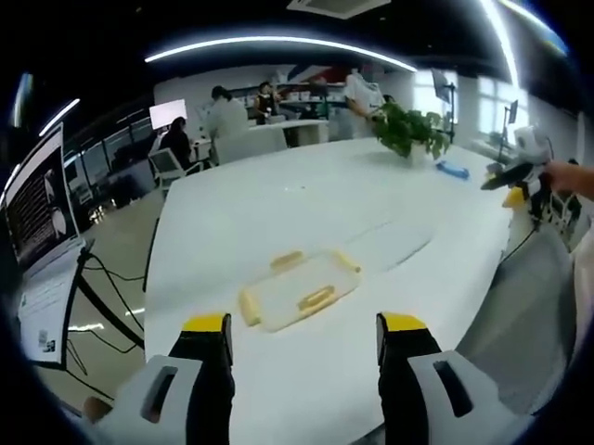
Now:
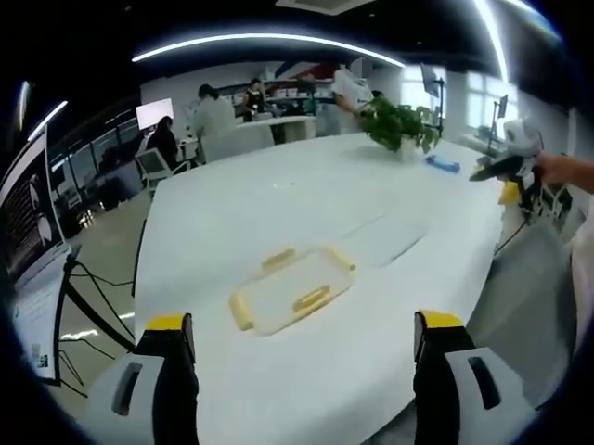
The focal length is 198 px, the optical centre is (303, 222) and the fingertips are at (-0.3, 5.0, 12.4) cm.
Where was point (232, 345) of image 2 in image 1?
[239, 340]
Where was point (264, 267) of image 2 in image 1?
[272, 267]
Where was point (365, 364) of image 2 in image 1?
[366, 363]
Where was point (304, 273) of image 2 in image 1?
[311, 274]
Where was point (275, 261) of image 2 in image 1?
[282, 262]
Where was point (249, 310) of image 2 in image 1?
[257, 307]
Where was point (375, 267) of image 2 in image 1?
[381, 270]
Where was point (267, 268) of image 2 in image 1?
[275, 268]
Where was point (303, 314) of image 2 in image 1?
[308, 313]
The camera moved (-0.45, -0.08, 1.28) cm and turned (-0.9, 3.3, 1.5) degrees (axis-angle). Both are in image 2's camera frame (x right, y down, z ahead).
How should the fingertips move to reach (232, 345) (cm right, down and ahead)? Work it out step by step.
Same point in image 1: (239, 340)
Lens distortion: too large to triangulate
Depth ≈ 21.7 cm
Right of the camera ≈ -9.6 cm
Down from the camera ≈ 16.6 cm
Offset = (right, down, depth) - fingertips = (-9.6, 16.6, 21.7) - (-0.3, 5.0, 12.4) = (-9.3, 11.6, 9.3) cm
Between the fingers? no
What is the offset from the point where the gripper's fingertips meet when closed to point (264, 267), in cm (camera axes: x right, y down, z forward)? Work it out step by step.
Same point in image 1: (272, 267)
Lens distortion: small
Corrected for the turn = (272, 267) rotated by (0.9, -3.3, -1.5) degrees = (261, 265)
Shift in x = 261 - 264 = -3 px, too small to triangulate
Depth ≈ 31.8 cm
Right of the camera ≈ -6.5 cm
Down from the camera ≈ 7.4 cm
Offset = (right, down, depth) - fingertips = (-6.5, 7.4, 31.8) - (-0.3, 5.0, 12.4) = (-6.2, 2.4, 19.4) cm
Between the fingers? no
